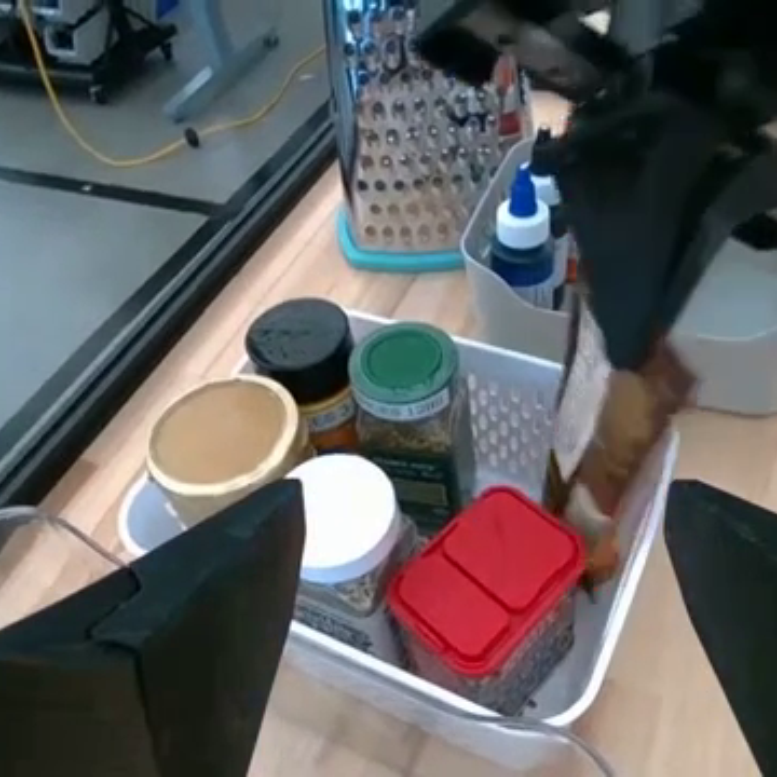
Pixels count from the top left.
From the camera's view, which side of the dark-lidded jar seen at (298,342) faces away from the red-lidded jar seen at (480,594), left or right, so a sideways reach there won't hit the red-lidded jar seen at (480,594)?
Left.
Would the test x < width / 2 evaluate to true for the white bin seen at (773,301)?
No.
When pixel columns are numbered from the left, which object has the smaller column index, the red-lidded jar seen at (480,594) or the white-lidded jar seen at (361,536)?
The white-lidded jar.
If the image were flipped top to bottom before planning, on which side, left or right, would the white bin seen at (773,301) appear?
Right.
